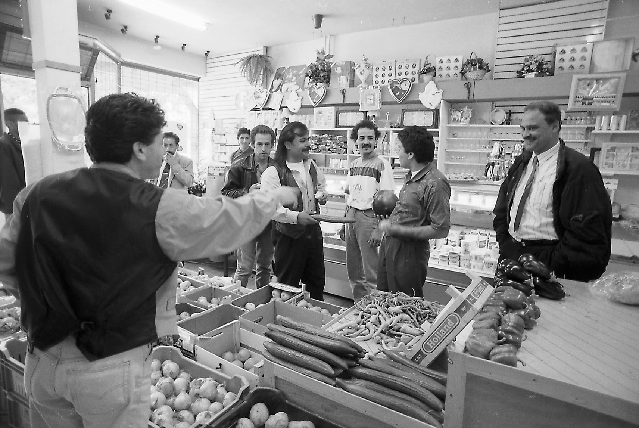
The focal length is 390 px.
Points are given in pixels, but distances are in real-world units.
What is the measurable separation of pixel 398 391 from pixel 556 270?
1464 millimetres

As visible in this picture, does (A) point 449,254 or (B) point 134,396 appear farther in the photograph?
(A) point 449,254

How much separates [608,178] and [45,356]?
20.6ft

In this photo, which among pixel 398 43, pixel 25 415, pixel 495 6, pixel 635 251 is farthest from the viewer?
pixel 398 43

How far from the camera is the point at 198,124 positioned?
417 inches

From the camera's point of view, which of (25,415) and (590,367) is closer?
(590,367)

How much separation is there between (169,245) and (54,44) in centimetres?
284

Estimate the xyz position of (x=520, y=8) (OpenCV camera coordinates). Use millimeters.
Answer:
(3256, -3329, 6258)

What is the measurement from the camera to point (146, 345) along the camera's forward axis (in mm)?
1396

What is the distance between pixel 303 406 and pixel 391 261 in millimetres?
1740

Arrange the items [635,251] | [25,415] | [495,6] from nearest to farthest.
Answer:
[25,415] < [635,251] < [495,6]

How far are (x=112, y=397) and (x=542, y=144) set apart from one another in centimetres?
274

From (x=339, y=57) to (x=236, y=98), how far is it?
277cm

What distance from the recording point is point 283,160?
141 inches

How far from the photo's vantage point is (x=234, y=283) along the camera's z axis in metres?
3.55

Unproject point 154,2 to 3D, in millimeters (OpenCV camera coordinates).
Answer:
(-2828, -3622, 6617)

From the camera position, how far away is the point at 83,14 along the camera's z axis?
7.35 m

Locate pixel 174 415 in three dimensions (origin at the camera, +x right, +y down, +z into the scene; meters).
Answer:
(-0.74, 1.02, 1.95)

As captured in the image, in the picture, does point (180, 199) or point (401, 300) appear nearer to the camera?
point (180, 199)

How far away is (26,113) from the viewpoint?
4.40 metres

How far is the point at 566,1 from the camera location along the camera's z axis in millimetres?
5902

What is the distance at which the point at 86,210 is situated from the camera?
1175mm

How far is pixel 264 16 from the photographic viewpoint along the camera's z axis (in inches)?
281
